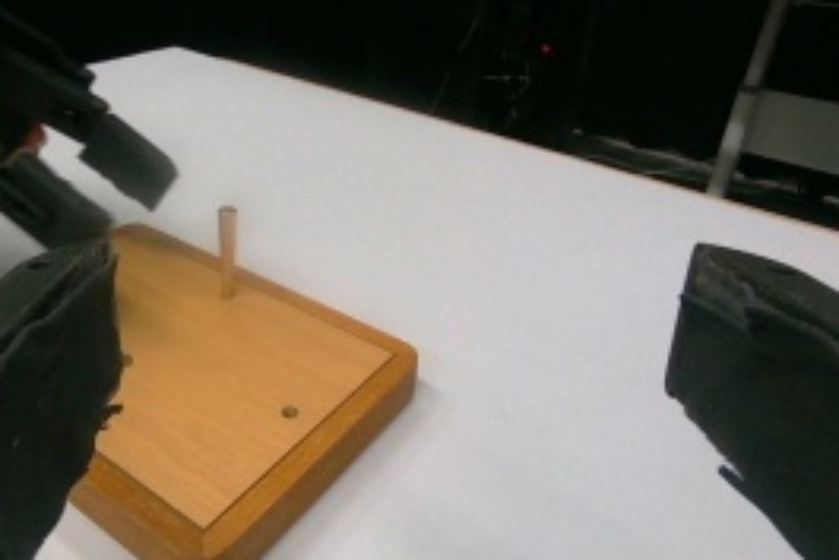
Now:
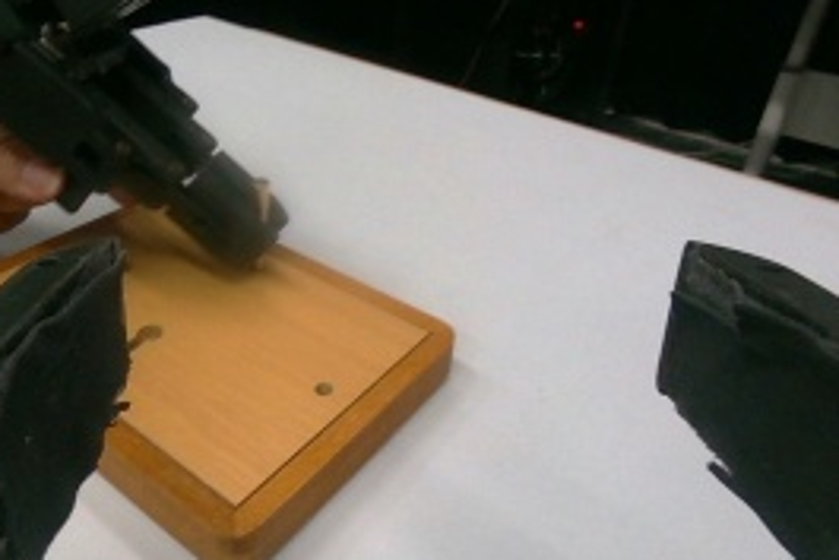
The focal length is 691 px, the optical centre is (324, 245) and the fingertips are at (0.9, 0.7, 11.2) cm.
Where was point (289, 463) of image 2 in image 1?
[256, 485]
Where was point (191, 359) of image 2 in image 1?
[157, 384]
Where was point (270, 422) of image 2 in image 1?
[238, 445]
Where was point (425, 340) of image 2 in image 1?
[390, 361]
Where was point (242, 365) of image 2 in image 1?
[208, 390]
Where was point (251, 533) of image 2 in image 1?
[219, 554]
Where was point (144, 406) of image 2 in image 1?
[111, 433]
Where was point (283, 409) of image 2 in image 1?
[250, 433]
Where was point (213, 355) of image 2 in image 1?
[179, 381]
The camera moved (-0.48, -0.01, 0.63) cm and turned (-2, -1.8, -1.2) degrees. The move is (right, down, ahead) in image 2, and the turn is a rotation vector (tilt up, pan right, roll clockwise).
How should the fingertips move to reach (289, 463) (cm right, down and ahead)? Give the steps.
Same point in image 1: (256, 485)
Lens distortion: small
Corrected for the turn = (256, 485) rotated by (2, 1.8, 1.2) degrees = (274, 456)
Disparity in x = 274 - 289 = -15 px
Pixels from centre = 274 - 324 = -50 px
Depth = (focal length * move right - pixels from centre * move ahead) / disparity = (691 * (-0.48) - (-50) * 0.63) / (-15) = (-331.68 - (-31.5)) / (-15) = -300.18 / (-15) = 20.0 cm
Right of the camera = (x - centre x) * depth / focal length = (289 - 324) * 20.0 / 691 = -1.0 cm
Down from the camera = (y - centre y) * depth / focal length = (463 - 245) * 20.0 / 691 = 6.3 cm
From the fingertips = (right, down, depth) - fingertips = (-1.0, 6.3, 20.0) - (0.9, 0.7, 11.2) = (-1.9, 5.6, 8.8) cm
Between the fingers? no
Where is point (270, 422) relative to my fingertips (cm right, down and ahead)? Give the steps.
Same point in image 1: (238, 445)
Lens distortion: small
Corrected for the turn = (238, 445) rotated by (2, 1.8, 1.2) degrees = (257, 417)
Disparity in x = 257 - 270 = -13 px
Pixels from centre = 257 - 324 = -67 px
Depth = (focal length * move right - pixels from centre * move ahead) / disparity = (691 * (-0.48) - (-67) * 0.63) / (-13) = (-331.68 - (-42.21)) / (-13) = -289.47 / (-13) = 22.3 cm
Right of the camera = (x - centre x) * depth / focal length = (270 - 324) * 22.3 / 691 = -1.7 cm
Down from the camera = (y - centre y) * depth / focal length = (422 - 245) * 22.3 / 691 = 5.7 cm
From the fingertips = (right, down, depth) - fingertips = (-1.7, 5.7, 22.3) - (0.9, 0.7, 11.2) = (-2.6, 5.0, 11.1) cm
Between the fingers? no
